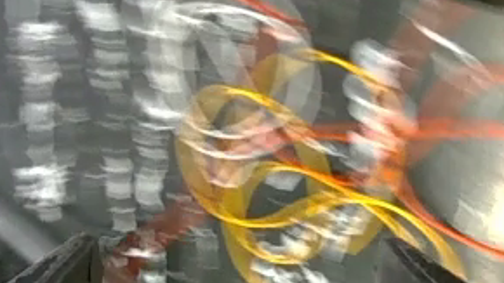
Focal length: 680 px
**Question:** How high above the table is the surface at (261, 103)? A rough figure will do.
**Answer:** 0 centimeters.

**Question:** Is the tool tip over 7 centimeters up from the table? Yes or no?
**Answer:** Yes.

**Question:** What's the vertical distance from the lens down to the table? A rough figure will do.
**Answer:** 25 centimeters.

